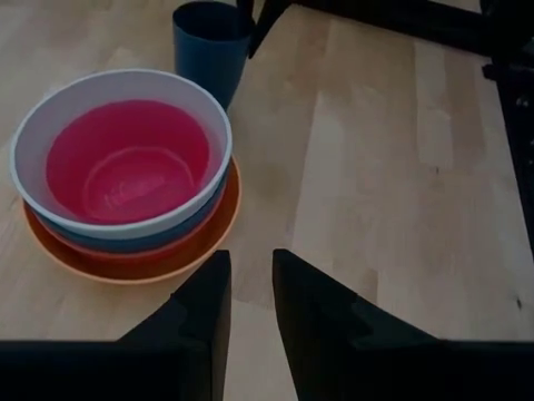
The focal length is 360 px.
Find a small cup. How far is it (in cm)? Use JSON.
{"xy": [213, 45], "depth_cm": 32.0}
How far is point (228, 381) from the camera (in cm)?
28.0
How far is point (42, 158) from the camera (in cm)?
26.2
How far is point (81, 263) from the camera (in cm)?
24.3
